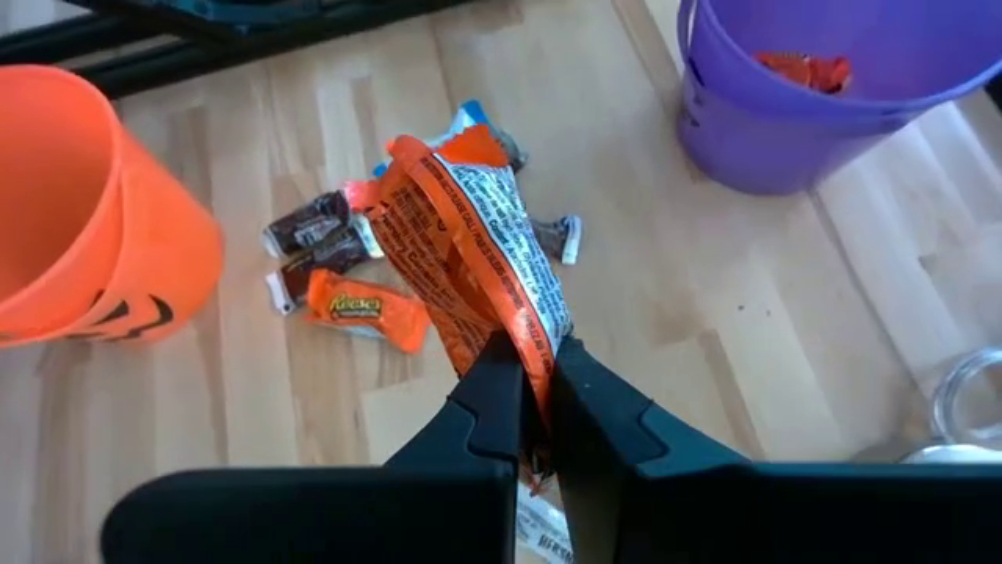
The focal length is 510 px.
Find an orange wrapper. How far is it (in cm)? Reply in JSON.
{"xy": [356, 306], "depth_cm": 31.0}
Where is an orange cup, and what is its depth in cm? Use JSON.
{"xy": [110, 234], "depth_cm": 24.2}
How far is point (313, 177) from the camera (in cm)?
36.7
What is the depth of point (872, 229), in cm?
31.6
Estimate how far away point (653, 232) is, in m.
0.329
